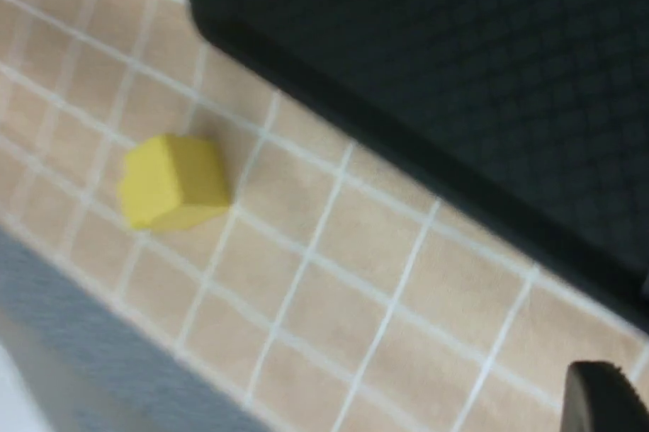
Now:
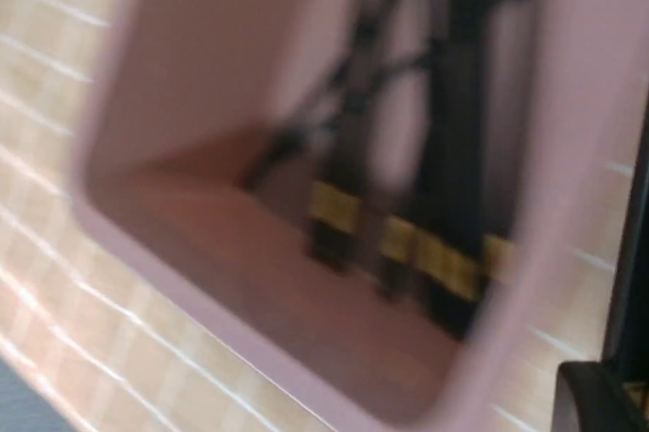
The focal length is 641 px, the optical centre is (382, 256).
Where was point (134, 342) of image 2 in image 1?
out of view
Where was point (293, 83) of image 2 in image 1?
out of view
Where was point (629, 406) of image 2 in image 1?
on the gripper
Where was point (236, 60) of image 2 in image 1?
out of view
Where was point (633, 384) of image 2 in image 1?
on the gripper
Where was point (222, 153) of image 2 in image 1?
out of view
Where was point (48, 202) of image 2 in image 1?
out of view
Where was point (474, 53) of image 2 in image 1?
out of view
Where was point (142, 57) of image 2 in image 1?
out of view
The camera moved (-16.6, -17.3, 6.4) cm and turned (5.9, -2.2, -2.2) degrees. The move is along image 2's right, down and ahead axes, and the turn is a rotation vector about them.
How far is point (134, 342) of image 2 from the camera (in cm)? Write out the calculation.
In image 1: out of view, so can't triangulate
Depth by eye: about 41.7 cm
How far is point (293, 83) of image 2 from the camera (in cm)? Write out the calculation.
In image 1: out of view, so can't triangulate
Depth by eye: about 37.0 cm
